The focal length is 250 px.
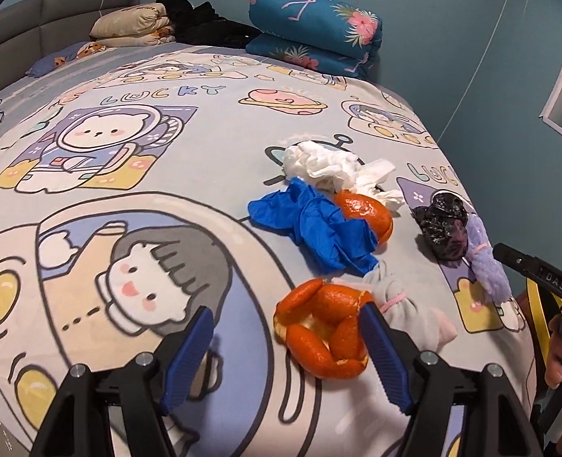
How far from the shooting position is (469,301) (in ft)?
0.654

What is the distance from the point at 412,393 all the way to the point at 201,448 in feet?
0.334

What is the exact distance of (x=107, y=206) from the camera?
0.600 feet

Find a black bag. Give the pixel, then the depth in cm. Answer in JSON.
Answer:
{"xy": [444, 229], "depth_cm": 21.7}

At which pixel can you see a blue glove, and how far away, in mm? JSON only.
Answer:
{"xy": [318, 229], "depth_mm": 189}

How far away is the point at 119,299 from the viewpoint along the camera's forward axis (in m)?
0.129

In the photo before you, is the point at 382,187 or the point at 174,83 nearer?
the point at 382,187

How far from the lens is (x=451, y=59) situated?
1.021 metres

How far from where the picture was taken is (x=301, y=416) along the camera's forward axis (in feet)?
0.348

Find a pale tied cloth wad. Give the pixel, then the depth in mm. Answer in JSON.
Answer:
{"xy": [412, 314], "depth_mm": 124}

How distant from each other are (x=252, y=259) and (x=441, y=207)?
0.209 metres

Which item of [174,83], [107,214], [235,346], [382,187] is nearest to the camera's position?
[235,346]

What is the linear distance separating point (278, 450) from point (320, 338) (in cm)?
6.8

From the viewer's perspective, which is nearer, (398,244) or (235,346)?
(235,346)

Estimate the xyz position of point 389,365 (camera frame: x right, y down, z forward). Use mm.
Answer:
(39, 49, 74)

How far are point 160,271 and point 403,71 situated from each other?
67.11 inches

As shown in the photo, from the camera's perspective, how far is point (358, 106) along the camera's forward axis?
0.574 m

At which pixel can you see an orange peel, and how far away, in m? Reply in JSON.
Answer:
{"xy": [324, 336], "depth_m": 0.129}

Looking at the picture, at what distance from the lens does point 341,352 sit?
0.115m

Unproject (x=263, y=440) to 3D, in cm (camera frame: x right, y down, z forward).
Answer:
(-1.0, 10.6, 9.2)

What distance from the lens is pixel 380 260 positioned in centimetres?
21.3
